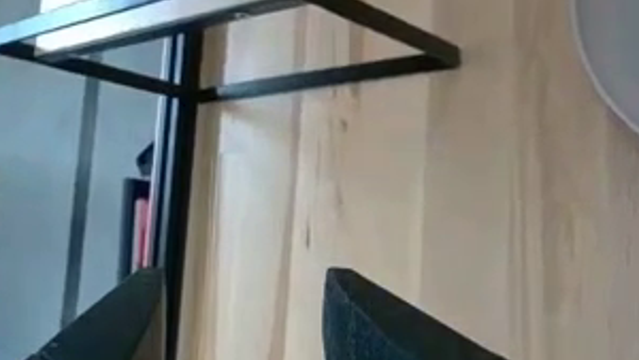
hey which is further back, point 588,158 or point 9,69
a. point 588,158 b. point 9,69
b
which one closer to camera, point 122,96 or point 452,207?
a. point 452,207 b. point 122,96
a
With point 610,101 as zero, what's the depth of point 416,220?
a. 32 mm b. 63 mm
b
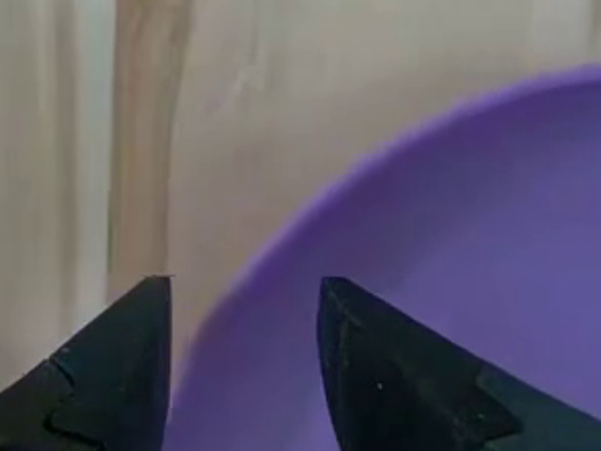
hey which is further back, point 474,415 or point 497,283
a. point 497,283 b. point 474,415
a
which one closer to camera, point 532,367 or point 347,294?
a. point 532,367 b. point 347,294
b
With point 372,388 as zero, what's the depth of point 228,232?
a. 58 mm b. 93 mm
a
